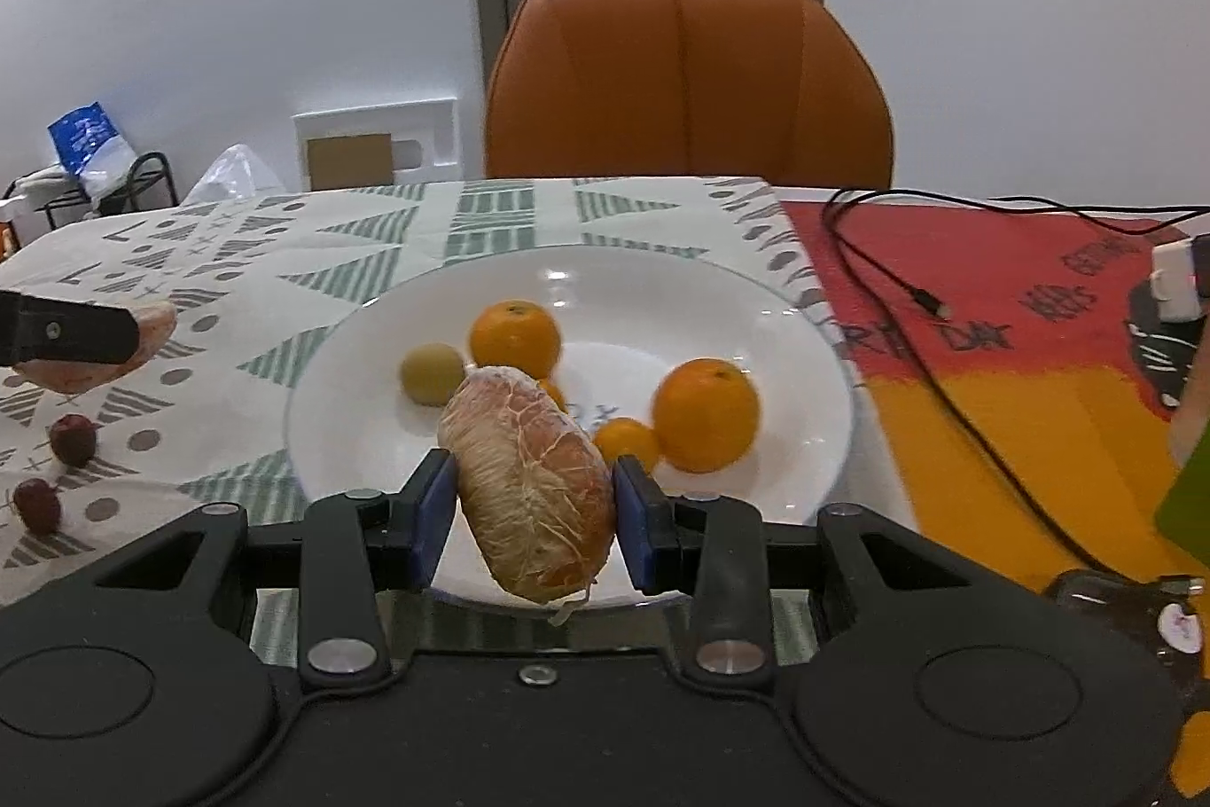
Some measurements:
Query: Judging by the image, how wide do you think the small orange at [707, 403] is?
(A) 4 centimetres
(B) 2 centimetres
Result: A
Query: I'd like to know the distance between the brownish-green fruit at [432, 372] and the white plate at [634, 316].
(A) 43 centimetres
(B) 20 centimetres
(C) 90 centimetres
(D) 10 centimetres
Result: D
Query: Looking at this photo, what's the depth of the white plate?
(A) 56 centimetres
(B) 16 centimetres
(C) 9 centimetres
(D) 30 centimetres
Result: D
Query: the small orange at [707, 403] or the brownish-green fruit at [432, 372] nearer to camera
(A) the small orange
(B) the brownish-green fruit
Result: A
